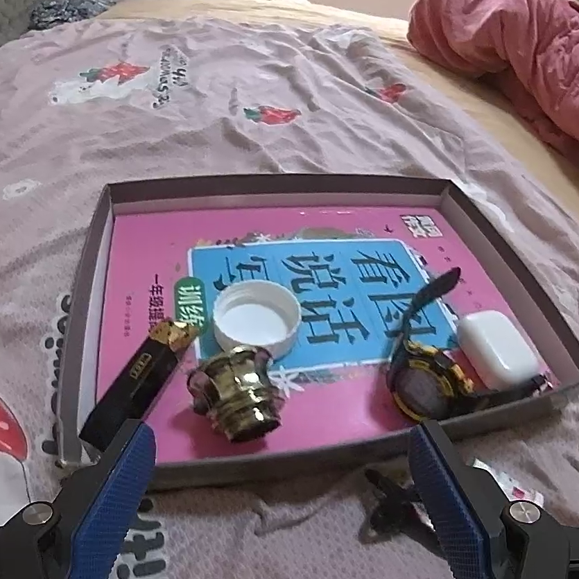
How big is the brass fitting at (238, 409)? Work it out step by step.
Real span ~ 4.2 cm
Edge pixels: (224, 351), (247, 441)
Span in pixels = sqrt((247 - 224)**2 + (441 - 351)**2) = 93 px
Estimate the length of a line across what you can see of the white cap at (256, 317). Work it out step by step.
Real span ~ 5.0 cm
Edge pixels: (212, 309), (300, 325)
Span in pixels = sqrt((300 - 212)**2 + (325 - 309)**2) = 89 px
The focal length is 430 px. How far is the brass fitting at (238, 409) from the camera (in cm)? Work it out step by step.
Depth = focal length * real span / span in pixels = 430 * 4.2 / 93 = 19.4 cm
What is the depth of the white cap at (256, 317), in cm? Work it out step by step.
Depth = focal length * real span / span in pixels = 430 * 5.0 / 89 = 24.2 cm
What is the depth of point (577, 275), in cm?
34.8
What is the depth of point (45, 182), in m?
0.335
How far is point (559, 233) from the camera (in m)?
0.375
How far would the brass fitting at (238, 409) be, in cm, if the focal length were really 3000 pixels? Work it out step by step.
Depth = focal length * real span / span in pixels = 3000 * 4.2 / 93 = 135.5 cm
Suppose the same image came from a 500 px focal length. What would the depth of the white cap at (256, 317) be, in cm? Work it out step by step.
Depth = focal length * real span / span in pixels = 500 * 5.0 / 89 = 28.1 cm
